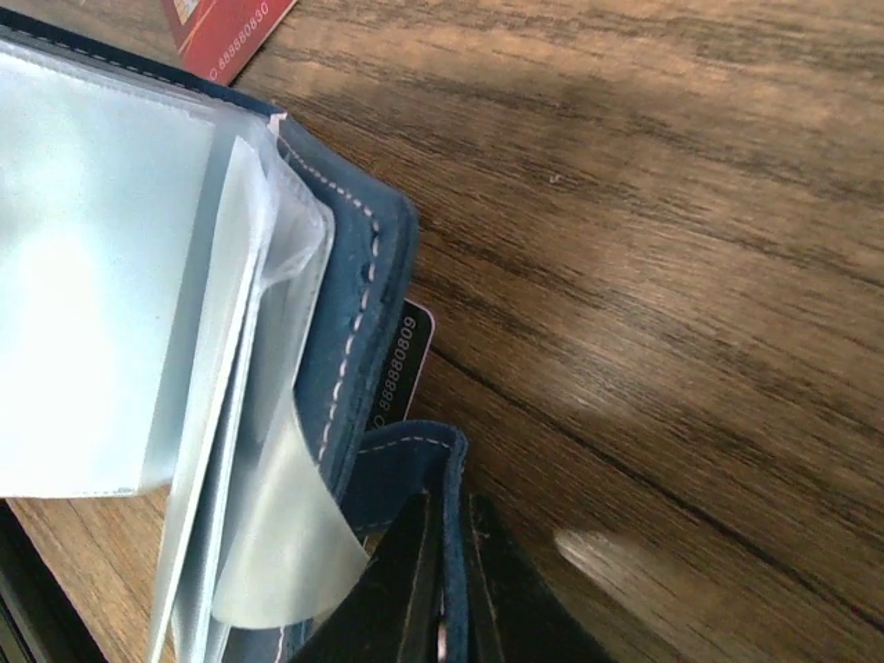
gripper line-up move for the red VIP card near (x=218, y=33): 5.4 cm to the left / 8.2 cm up.
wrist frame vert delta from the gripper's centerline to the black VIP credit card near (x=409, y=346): 2.6 cm up.
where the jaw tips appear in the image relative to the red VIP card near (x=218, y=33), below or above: Below.
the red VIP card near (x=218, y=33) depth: 12.5 cm.
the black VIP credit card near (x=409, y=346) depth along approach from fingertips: 1.9 cm.
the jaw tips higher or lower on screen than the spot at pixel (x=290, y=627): Higher.
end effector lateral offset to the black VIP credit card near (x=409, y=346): 0.7 cm to the left.
